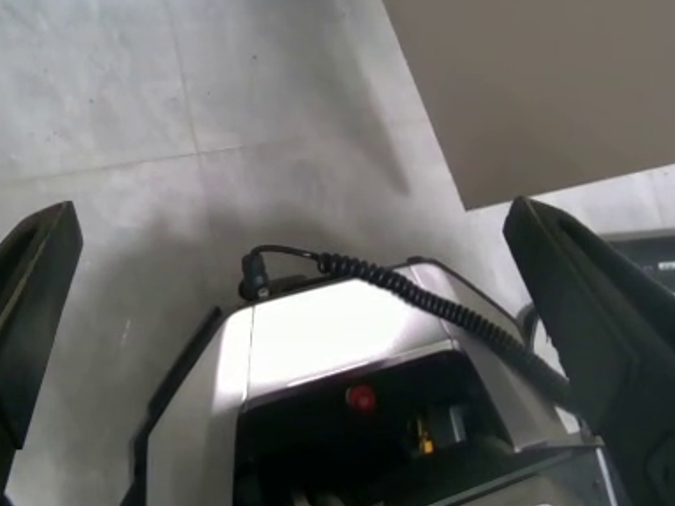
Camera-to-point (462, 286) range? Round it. 66 cm
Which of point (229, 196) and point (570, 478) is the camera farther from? Point (229, 196)
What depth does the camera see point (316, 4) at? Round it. 85 cm
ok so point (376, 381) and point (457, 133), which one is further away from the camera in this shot Point (457, 133)
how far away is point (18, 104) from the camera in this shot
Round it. 69 cm
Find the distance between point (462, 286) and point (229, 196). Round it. 34 cm
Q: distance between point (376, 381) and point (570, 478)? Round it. 21 cm
